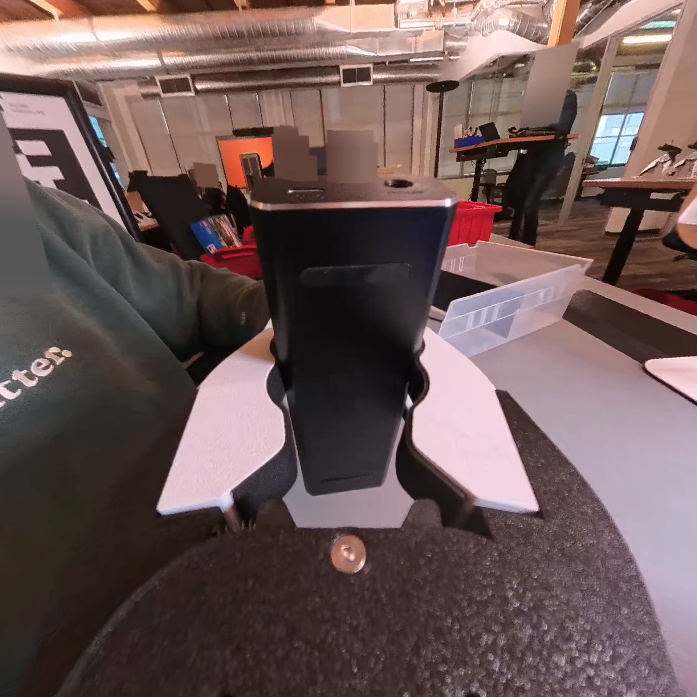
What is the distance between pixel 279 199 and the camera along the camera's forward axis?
0.230 feet

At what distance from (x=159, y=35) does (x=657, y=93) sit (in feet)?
20.998

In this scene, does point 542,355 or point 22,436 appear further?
point 542,355

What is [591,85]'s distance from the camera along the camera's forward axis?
4426 mm

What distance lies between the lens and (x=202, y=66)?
4.696 m

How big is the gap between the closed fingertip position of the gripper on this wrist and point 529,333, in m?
0.427

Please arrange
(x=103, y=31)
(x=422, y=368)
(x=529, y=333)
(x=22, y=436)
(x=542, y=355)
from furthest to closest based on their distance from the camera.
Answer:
(x=103, y=31) > (x=529, y=333) > (x=542, y=355) > (x=22, y=436) > (x=422, y=368)

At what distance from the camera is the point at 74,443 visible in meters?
0.202

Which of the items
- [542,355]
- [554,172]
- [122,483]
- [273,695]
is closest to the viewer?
[273,695]

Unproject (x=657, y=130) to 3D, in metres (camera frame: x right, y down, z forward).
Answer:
(3.702, -2.614, 3.507)

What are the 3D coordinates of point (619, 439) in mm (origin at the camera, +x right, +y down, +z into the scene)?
(259, 86, 279)

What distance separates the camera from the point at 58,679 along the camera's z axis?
0.132 feet

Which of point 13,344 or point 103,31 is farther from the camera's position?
point 103,31

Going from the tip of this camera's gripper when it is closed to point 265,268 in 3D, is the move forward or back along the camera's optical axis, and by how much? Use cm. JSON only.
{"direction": "back", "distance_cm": 6.5}

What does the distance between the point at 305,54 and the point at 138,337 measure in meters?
6.552

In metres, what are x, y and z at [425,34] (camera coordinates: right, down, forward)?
(1.234, -5.025, 4.677)

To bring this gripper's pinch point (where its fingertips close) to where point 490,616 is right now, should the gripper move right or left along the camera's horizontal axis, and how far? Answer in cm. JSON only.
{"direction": "right", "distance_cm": 2.1}

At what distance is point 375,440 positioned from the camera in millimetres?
133

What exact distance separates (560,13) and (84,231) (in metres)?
5.194

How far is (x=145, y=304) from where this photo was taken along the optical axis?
366 millimetres

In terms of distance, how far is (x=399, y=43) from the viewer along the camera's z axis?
474.2 centimetres

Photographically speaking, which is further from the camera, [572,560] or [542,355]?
[542,355]

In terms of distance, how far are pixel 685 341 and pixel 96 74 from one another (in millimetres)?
7274

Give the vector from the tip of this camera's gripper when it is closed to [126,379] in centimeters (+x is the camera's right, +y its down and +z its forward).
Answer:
(-19.9, 3.6, 11.8)

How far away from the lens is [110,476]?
0.214m

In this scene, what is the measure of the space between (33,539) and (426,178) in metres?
0.265

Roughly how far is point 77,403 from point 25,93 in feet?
2.091
